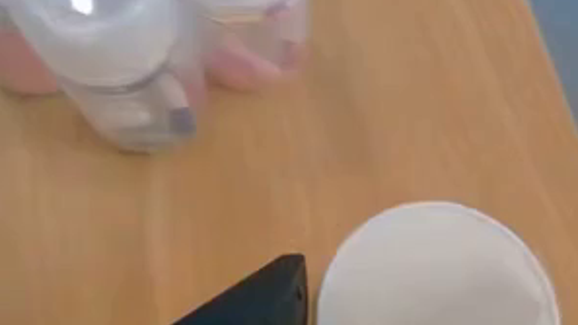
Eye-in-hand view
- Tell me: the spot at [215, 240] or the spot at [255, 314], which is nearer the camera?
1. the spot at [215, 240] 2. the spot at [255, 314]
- 2
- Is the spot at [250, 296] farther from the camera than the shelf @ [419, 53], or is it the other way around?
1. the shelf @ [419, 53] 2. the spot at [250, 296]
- 1
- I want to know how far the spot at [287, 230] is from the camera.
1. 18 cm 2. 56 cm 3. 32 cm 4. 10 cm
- 1
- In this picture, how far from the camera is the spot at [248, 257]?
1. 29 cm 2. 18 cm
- 2
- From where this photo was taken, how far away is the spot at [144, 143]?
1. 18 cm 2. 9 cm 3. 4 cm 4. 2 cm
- 1
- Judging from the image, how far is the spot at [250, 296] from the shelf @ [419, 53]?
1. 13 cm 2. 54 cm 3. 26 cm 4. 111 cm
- 1
